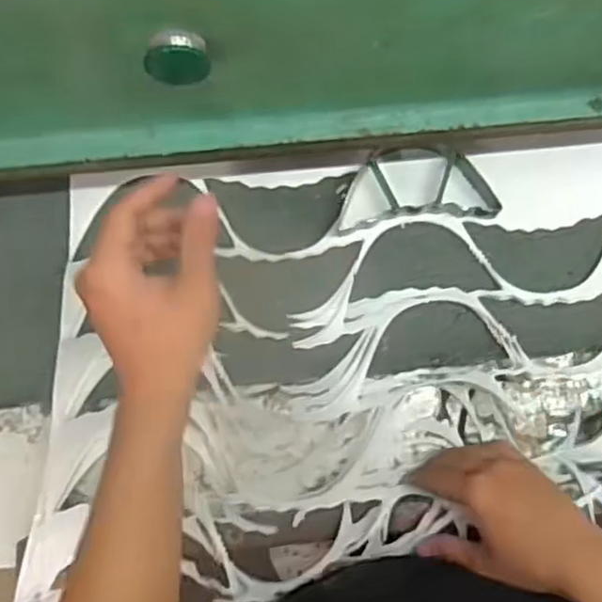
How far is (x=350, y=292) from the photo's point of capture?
61.1 centimetres

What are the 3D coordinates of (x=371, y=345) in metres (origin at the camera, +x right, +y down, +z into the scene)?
(0.063, 0.036, 0.601)

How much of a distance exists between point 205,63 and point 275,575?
1.282ft

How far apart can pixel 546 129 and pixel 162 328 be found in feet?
1.167

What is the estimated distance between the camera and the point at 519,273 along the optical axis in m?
0.601

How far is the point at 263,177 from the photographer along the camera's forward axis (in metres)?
0.631

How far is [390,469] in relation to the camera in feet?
1.954

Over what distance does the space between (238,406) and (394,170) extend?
252mm

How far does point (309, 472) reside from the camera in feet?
2.013

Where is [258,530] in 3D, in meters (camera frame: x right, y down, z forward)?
(-0.030, 0.182, 0.585)

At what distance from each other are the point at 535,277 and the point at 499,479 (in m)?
0.186

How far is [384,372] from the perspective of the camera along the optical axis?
60.1 centimetres

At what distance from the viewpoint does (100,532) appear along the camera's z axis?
420 millimetres

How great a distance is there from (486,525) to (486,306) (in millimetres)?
186

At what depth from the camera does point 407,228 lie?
2.038ft

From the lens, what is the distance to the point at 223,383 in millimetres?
609

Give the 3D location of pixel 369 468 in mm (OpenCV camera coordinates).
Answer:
(62, 140, 606)

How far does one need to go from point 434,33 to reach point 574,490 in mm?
388
